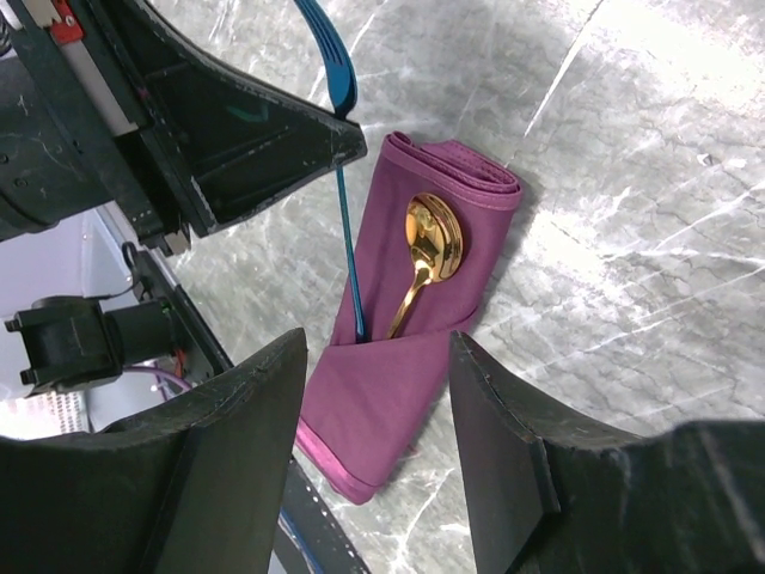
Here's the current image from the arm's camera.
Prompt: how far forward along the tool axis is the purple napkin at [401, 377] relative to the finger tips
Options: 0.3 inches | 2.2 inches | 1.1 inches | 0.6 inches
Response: 2.2 inches

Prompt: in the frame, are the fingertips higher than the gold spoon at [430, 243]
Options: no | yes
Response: no

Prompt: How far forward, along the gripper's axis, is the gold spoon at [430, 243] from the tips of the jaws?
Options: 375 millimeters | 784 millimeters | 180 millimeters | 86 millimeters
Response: 86 millimeters

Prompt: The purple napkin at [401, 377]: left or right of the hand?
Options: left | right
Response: right

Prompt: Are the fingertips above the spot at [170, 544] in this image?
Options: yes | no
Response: yes

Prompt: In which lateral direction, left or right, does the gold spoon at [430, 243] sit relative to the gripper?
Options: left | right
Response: right

